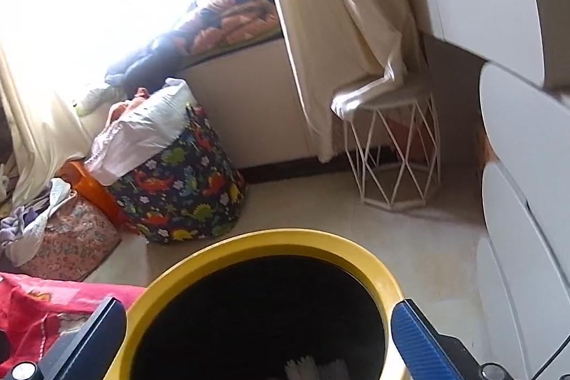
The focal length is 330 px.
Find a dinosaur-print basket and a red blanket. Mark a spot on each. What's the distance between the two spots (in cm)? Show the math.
Dinosaur-print basket: pixel (187, 191), depth ≈ 121.3 cm
Red blanket: pixel (33, 310), depth ≈ 36.9 cm
Difference across the image ≈ 21.8 cm
Depth difference = 121.3 − 36.9 = 84.4 cm
Straight-line distance = √(difference across the image² + depth difference²) = √(21.8² + 84.4²) = 87.2 cm
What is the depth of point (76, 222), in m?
1.392
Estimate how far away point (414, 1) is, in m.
0.824
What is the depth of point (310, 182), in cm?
146.1
